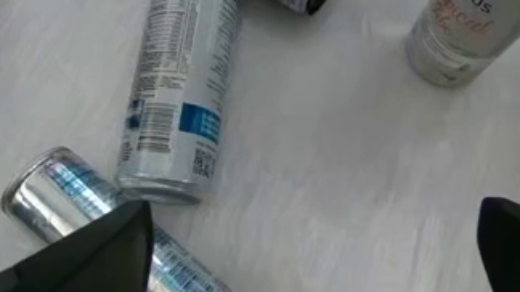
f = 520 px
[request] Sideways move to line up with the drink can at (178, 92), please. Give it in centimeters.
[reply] 6.0cm left
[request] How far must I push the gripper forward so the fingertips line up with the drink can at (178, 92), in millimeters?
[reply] approximately 199mm
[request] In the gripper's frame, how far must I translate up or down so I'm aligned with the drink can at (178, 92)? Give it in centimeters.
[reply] 2.1cm down
